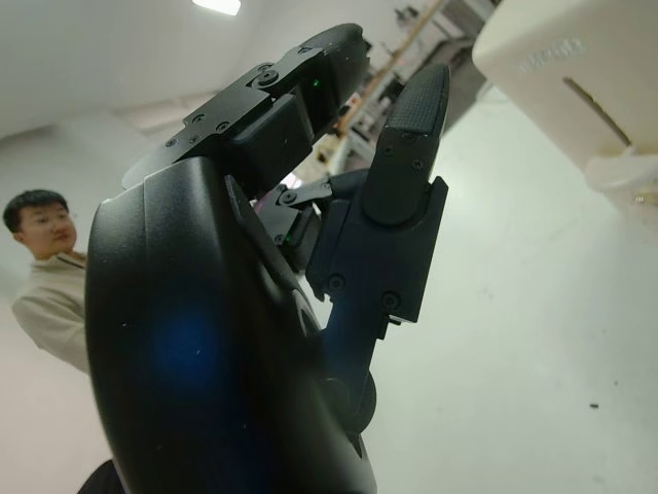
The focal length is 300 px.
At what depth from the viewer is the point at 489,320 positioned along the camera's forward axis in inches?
10.07

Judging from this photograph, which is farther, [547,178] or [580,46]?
[547,178]

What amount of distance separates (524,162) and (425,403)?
0.915 feet

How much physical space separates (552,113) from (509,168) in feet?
0.764

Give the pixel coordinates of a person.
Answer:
(40,269)

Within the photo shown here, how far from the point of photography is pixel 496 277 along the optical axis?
0.913 ft

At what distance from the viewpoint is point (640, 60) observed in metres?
0.105

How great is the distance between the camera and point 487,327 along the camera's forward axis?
253mm

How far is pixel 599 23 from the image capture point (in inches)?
4.00

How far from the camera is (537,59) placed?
13.0cm

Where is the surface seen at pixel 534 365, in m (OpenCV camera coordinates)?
(0.143, 0.085, 0.204)

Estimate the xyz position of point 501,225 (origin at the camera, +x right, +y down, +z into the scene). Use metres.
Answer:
(0.186, -0.013, 0.314)

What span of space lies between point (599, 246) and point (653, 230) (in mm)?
31

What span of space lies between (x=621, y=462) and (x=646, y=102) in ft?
0.539

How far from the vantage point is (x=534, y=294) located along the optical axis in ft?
0.769

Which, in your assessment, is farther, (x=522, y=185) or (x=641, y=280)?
(x=522, y=185)

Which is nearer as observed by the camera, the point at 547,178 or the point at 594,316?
the point at 594,316

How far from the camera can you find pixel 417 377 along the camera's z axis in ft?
0.940
